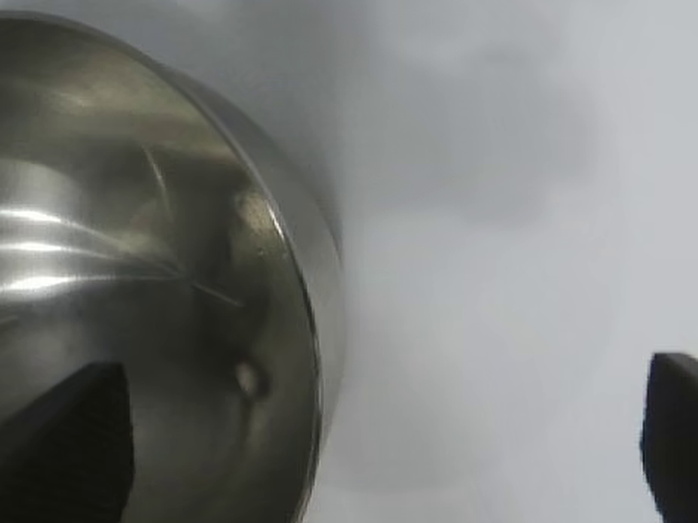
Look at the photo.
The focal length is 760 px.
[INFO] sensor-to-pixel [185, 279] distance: 33.6 cm
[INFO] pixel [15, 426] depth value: 9.9 cm
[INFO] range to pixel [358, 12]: 30.0 cm
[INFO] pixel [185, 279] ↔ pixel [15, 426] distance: 23.8 cm
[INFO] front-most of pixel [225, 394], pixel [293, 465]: Pixel [293, 465]
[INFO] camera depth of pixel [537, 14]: 27.7 cm
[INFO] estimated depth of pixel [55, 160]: 32.4 cm
